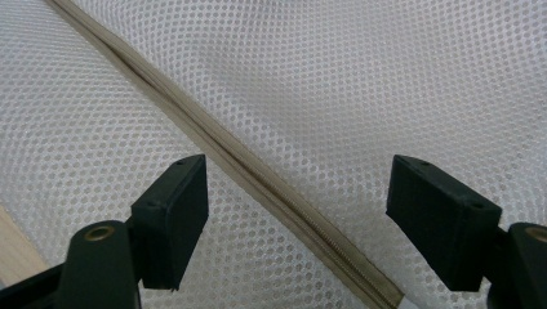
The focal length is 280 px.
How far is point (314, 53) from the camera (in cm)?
16.6
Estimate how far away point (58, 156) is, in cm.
13.6
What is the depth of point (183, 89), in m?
0.15
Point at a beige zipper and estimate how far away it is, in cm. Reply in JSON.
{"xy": [325, 241], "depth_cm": 12.6}
